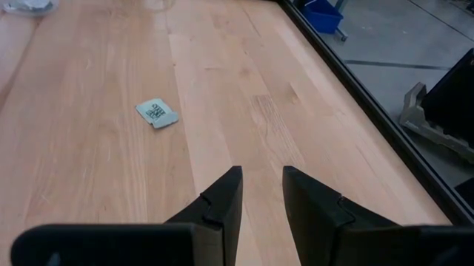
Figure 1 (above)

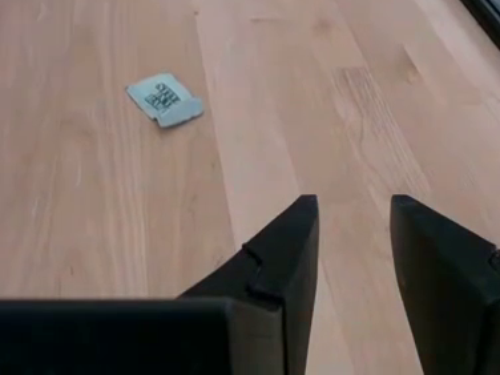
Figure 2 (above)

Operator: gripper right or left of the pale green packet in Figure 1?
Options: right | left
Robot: right
